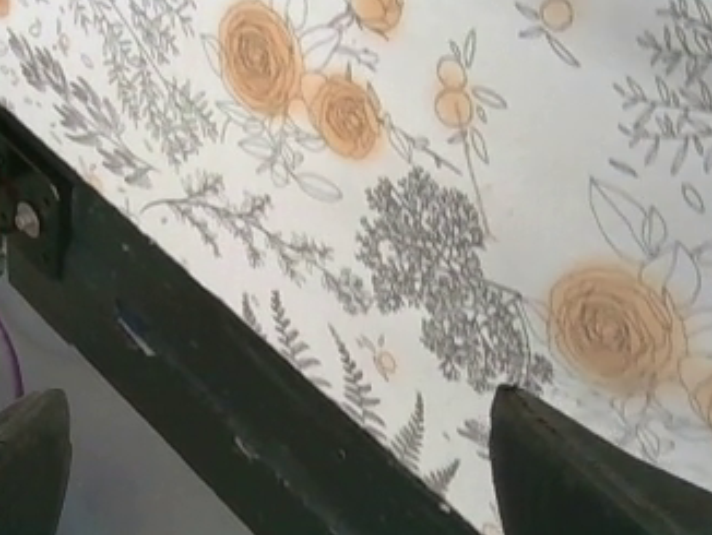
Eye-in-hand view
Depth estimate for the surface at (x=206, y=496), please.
about 17.7 inches

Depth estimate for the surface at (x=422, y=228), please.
about 11.0 inches

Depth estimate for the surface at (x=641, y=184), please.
about 8.9 inches

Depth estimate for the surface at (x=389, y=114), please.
about 10.6 inches

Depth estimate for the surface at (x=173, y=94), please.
about 13.2 inches

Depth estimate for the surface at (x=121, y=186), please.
about 15.1 inches

